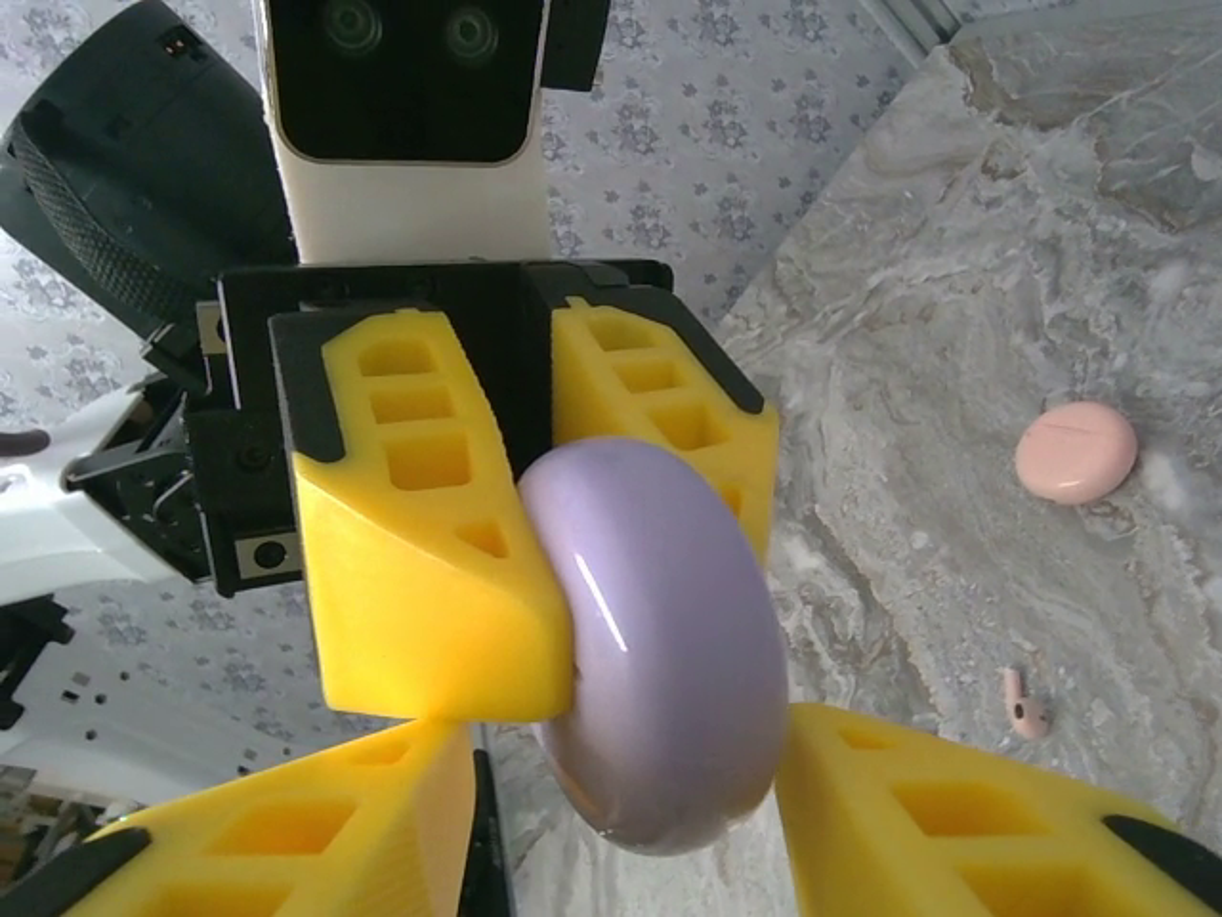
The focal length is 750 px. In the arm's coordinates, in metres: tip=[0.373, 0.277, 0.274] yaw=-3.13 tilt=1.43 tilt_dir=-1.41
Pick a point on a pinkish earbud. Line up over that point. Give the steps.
Pinkish earbud: pixel (1026, 703)
Going straight down, the gripper lands at: (621, 741)
Gap right in the image ≈ -0.017 m (measured in the arm's xy plane; from this camera angle, the point appears right of the landing spot)
Gap up in the image ≈ 0.124 m
Image right, in the arm's axes = (cos(yaw), sin(yaw)) = (cos(-3.13), sin(-3.13)) = (-1.000, -0.012)
Image up, in the arm's axes = (-sin(yaw), cos(yaw)) = (0.012, -1.000)
Move = gap right × image right + gap up × image up = -0.017 × (-1.000, -0.012) + 0.124 × (0.012, -1.000) = (0.018, -0.124) m
Target = tip + move = (0.373, 0.277) + (0.018, -0.124) = (0.391, 0.153) m
Distance to move = √(0.018² + (-0.124)²) = 0.125 m
Lined up before the move (within 0.02 m)? 0.125 ≥ 0.02, so no
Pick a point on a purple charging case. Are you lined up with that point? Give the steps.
Purple charging case: pixel (650, 640)
Going straight down, the gripper lands at: (621, 741)
Gap right in the image ≈ 0.022 m
Gap up in the image ≈ -0.007 m (measured in the arm's xy plane; from this camera angle, the point appears above the landing spot)
Image right, in the arm's axes = (cos(yaw), sin(yaw)) = (cos(-3.13), sin(-3.13)) = (-1.000, -0.012)
Image up, in the arm's axes = (-sin(yaw), cos(yaw)) = (0.012, -1.000)
Move = gap right × image right + gap up × image up = 0.022 × (-1.000, -0.012) + (-0.007) × (0.012, -1.000) = (-0.022, 0.007) m
Target = tip + move = (0.373, 0.277) + (-0.022, 0.007) = (0.351, 0.284) m
Distance to move = √((-0.022)² + 0.007²) = 0.023 m
Lined up (within 0.02 m)? 0.023 ≥ 0.02, so no
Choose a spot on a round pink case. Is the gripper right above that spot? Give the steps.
Round pink case: pixel (1075, 451)
Going straight down, the gripper lands at: (621, 741)
Gap right in the image ≈ 0.056 m
Gap up in the image ≈ 0.209 m
Image right, in the arm's axes = (cos(yaw), sin(yaw)) = (cos(-3.13), sin(-3.13)) = (-1.000, -0.012)
Image up, in the arm's axes = (-sin(yaw), cos(yaw)) = (0.012, -1.000)
Move = gap right × image right + gap up × image up = 0.056 × (-1.000, -0.012) + 0.209 × (0.012, -1.000) = (-0.053, -0.210) m
Target = tip + move = (0.373, 0.277) + (-0.053, -0.210) = (0.320, 0.067) m
Distance to move = √((-0.053)² + (-0.210)²) = 0.217 m
Lined up (within 0.02 m)? 0.217 ≥ 0.02, so no
